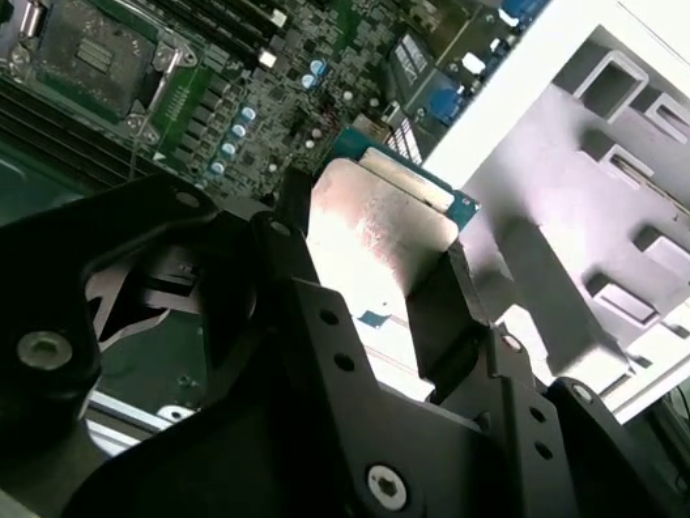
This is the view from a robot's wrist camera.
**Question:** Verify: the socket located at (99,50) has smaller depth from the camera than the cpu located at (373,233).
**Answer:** nope

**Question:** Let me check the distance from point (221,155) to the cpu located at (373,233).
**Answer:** 20.7 centimeters

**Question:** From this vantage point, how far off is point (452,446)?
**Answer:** 8.5 centimeters

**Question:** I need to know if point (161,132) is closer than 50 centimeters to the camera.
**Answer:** yep

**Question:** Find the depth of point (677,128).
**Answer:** 32.0 centimeters

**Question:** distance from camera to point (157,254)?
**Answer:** 10.1 centimeters

